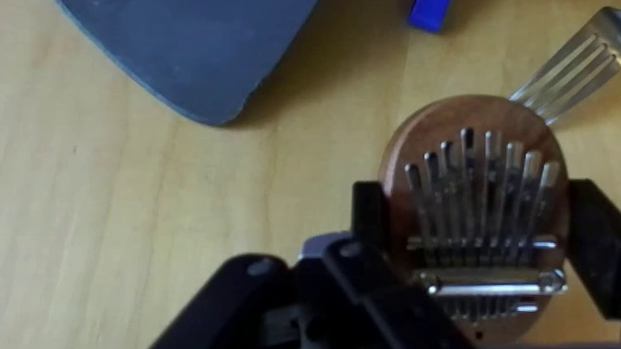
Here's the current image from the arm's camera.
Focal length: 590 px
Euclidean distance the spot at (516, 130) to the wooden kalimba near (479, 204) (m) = 0.022
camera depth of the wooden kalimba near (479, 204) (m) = 0.154
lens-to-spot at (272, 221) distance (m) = 0.242
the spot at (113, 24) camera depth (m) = 0.234
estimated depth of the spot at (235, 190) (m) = 0.241
